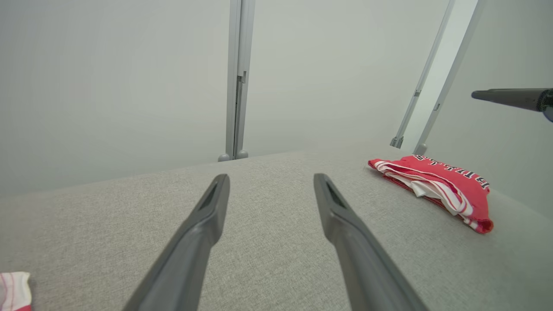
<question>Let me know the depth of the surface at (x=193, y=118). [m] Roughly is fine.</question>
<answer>0.60 m.</answer>
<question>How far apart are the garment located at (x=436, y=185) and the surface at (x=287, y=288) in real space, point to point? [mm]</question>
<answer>295 mm.</answer>
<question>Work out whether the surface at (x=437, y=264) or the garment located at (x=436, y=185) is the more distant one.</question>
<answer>The garment located at (x=436, y=185).</answer>
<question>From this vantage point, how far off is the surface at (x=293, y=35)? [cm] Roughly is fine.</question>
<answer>66 cm.</answer>
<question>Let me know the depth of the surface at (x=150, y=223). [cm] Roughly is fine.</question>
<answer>23 cm.</answer>
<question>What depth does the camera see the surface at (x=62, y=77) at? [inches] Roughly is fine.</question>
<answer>16 in.</answer>
